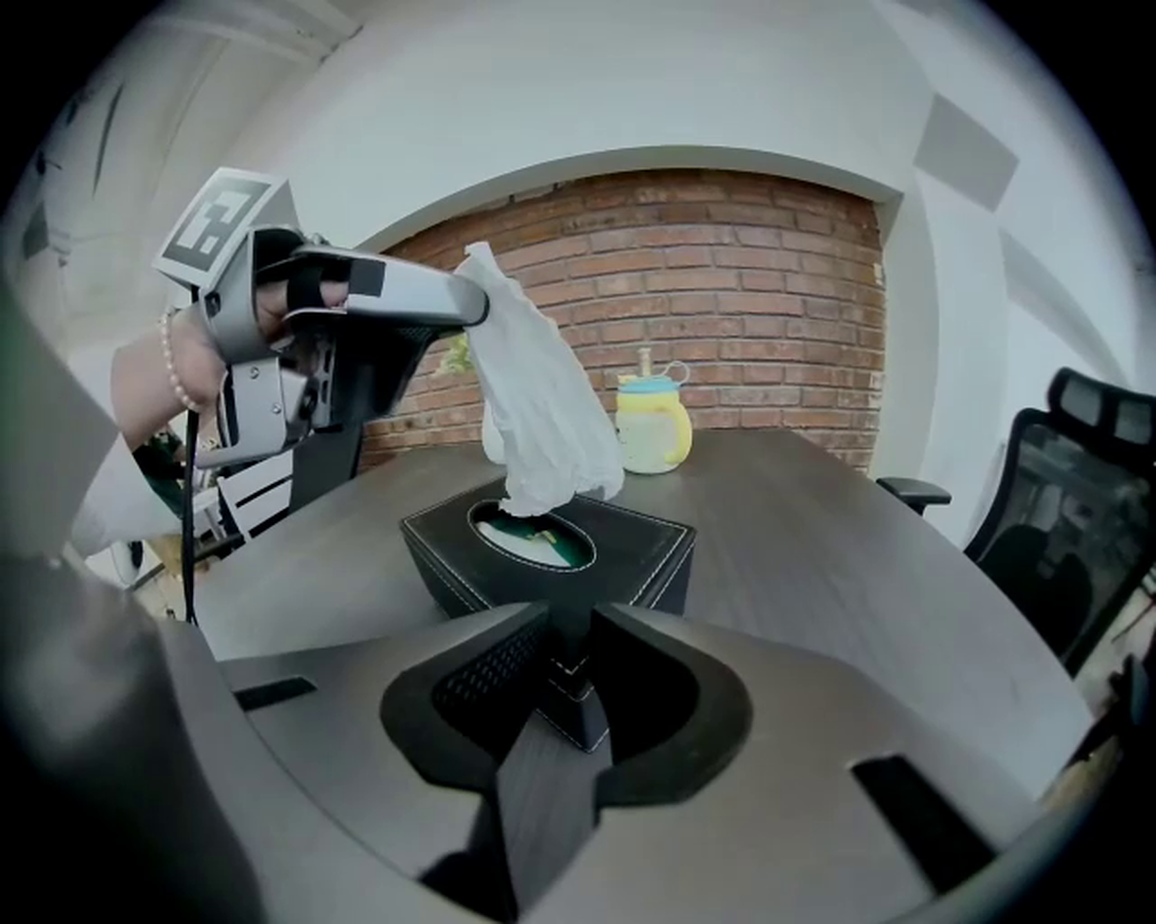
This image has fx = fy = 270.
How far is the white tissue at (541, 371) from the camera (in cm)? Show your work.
Actual span ≈ 5.9 cm
Endpoints: (480, 384), (579, 364)
Span in pixels = sqrt((579 - 480)^2 + (384 - 364)^2) = 101 px
Distance from the camera = focal length * actual span / span in pixels = 270 * 5.9 / 101 = 15.8 cm
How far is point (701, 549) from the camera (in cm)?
28.1
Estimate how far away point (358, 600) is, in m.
0.251
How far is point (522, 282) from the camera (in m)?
0.633
